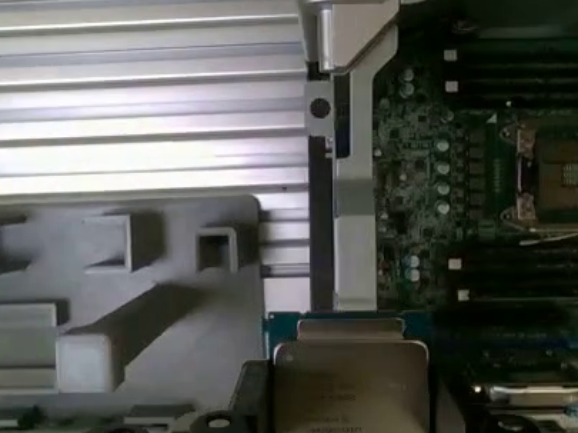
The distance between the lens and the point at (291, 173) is 0.40 m.
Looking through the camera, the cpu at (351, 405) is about 0.15 m away.
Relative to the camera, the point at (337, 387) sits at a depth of 0.15 m.
